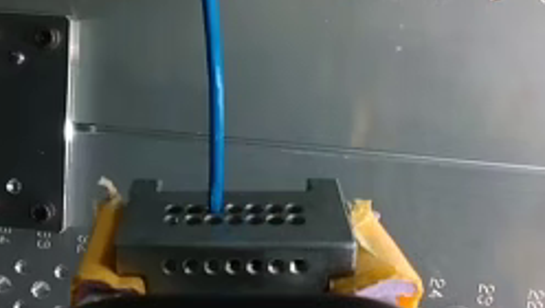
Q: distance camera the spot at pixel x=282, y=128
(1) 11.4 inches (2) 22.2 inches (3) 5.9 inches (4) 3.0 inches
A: 1
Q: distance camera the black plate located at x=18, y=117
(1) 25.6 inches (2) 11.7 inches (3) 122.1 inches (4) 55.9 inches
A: 2
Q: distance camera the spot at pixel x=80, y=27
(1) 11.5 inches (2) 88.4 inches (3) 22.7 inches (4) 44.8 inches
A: 1
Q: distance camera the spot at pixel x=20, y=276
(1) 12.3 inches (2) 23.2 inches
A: 1
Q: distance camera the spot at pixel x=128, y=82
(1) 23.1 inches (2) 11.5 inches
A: 2
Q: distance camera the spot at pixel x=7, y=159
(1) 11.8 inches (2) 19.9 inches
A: 1
